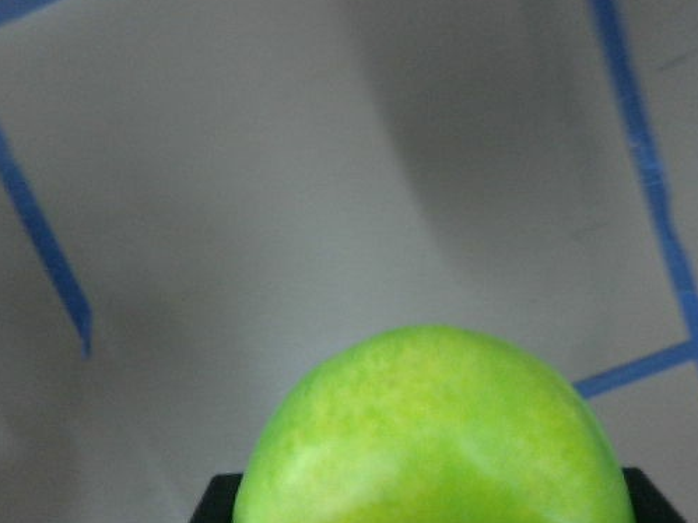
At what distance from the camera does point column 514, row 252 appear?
Roughly 10.6 in.

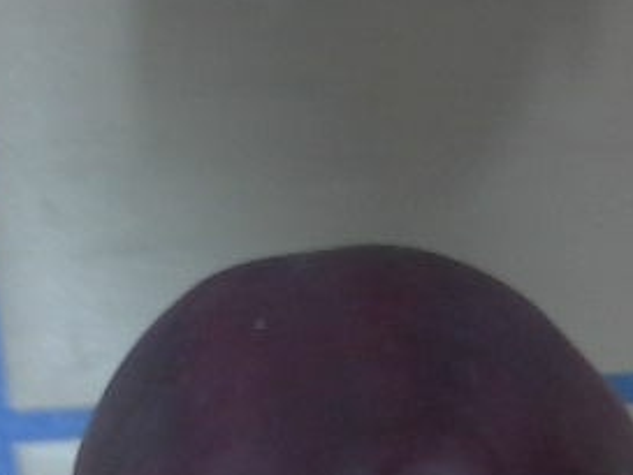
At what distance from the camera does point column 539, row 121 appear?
Roughly 10.6 in.

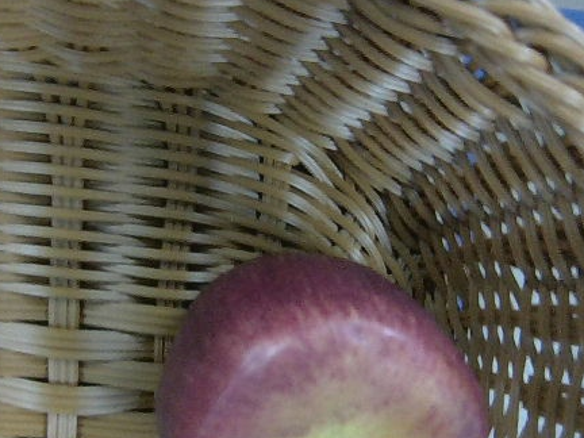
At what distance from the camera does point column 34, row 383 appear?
Roughly 7.0 in.

